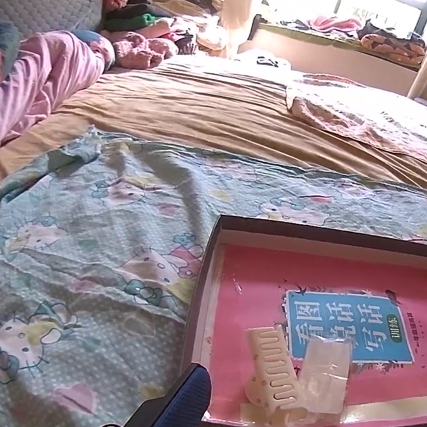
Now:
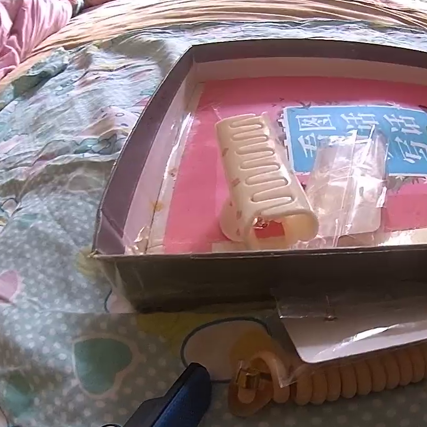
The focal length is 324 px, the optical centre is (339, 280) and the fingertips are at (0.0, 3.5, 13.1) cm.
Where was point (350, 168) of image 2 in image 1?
[328, 368]
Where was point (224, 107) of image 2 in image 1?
[243, 282]
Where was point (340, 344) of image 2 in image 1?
out of view
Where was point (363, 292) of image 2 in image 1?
out of view
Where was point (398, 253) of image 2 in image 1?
out of view
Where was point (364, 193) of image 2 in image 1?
[335, 389]
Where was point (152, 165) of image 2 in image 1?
[197, 338]
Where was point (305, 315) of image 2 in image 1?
out of view
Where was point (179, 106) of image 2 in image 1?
[210, 275]
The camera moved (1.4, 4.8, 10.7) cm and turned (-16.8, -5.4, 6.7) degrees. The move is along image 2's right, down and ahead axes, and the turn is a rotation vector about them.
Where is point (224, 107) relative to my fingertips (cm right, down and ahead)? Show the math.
Match in image 1: (243, 282)
Lens distortion: too large to triangulate
Estimated depth ≈ 20.7 cm
Right of the camera ≈ -8.6 cm
Down from the camera ≈ -13.0 cm
From the fingertips = (right, down, depth) − fingertips = (-8.6, -13.0, 20.7) − (0.0, 3.5, 13.1) = (-8.6, -16.5, 7.6) cm
Would closing now pinch that exact spot? no
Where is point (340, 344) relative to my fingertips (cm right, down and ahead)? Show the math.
Match in image 1: out of view, so can't triangulate
Estimated depth ≈ 9.9 cm
Right of the camera = (x − centre x) × depth / focal length = (340 − 339) × 9.9 / 324 = 0.0 cm
Down from the camera = (y − centre y) × depth / focal length = (344 − 280) × 9.9 / 324 = 2.0 cm
From the fingertips = (right, down, depth) − fingertips = (0.0, 2.0, 9.9) − (0.0, 3.5, 13.1) = (0.0, -1.5, -3.2) cm
Would closing now pinch that exact spot? no
